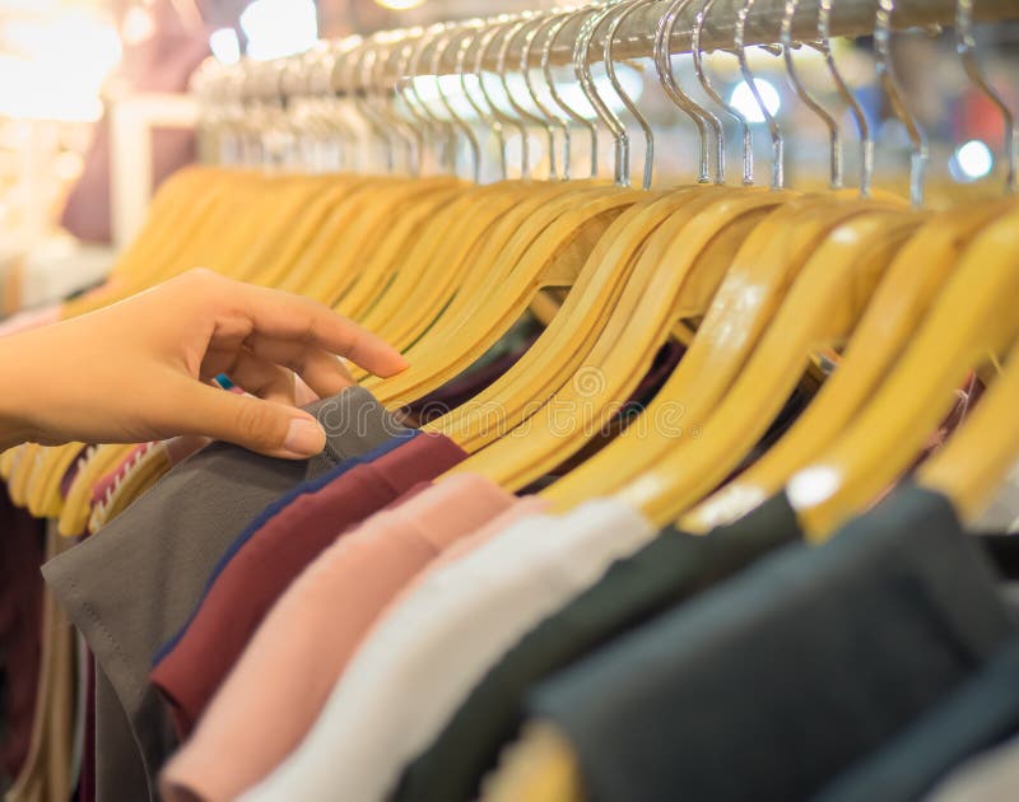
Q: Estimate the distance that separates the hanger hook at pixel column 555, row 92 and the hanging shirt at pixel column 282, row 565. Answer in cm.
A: 45.6
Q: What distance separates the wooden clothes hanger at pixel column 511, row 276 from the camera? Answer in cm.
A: 96.9
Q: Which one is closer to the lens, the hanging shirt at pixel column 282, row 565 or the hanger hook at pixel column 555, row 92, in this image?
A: hanging shirt
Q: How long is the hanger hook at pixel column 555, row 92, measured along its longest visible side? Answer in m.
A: 0.097
